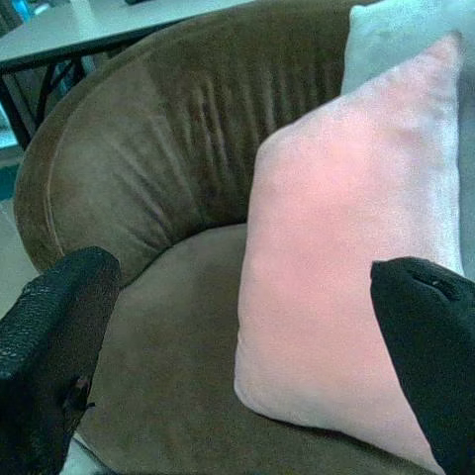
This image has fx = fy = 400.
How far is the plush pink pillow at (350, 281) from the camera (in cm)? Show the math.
Actual span ≈ 37.0 cm
Endpoints: (336, 429), (370, 81)
Span in pixels = √((370 - 336)² + (429 - 81)²) = 350 px
Depth = focal length × actual span / span in pixels = 400 × 37.0 / 350 = 42.3 cm
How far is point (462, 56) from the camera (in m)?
0.429
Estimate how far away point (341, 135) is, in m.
0.428
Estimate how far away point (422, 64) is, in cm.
42.2
